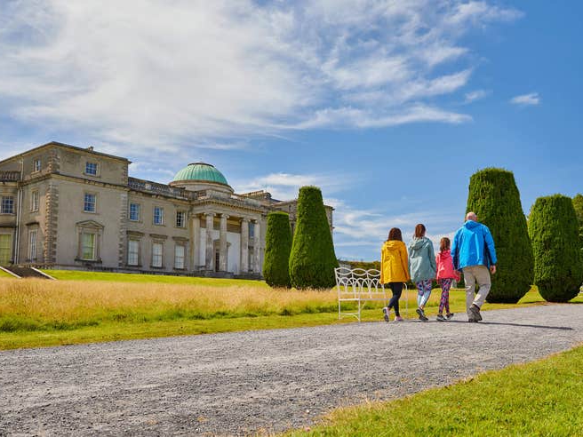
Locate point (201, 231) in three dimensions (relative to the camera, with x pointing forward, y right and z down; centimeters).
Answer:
(5117, -852, 123)

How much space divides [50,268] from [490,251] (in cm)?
3622

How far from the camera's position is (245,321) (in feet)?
41.0

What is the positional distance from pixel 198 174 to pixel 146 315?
1783 inches

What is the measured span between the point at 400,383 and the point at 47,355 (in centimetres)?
484

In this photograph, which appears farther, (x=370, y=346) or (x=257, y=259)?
(x=257, y=259)

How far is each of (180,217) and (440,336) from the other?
4436 centimetres

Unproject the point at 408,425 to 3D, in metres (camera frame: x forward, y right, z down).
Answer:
(3.51, 0.78, 1.38)

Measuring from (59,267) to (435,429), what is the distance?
1592 inches

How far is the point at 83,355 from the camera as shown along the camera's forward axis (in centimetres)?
713

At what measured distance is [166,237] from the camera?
48.8 m

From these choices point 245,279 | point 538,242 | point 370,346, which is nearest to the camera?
point 370,346

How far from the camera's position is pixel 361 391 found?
460 centimetres

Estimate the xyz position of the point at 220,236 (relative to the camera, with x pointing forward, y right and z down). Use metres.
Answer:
(50.98, -6.66, 1.73)

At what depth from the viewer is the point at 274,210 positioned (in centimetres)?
5894

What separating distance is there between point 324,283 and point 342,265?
29.0 metres

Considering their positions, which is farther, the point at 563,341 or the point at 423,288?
the point at 423,288

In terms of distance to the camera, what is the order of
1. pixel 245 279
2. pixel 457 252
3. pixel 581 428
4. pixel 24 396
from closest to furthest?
pixel 581 428
pixel 24 396
pixel 457 252
pixel 245 279

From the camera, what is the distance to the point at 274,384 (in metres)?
4.94

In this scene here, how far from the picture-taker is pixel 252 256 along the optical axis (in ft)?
182

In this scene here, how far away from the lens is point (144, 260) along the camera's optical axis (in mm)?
46675

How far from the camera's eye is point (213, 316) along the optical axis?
46.1 feet

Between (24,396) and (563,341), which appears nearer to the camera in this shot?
(24,396)
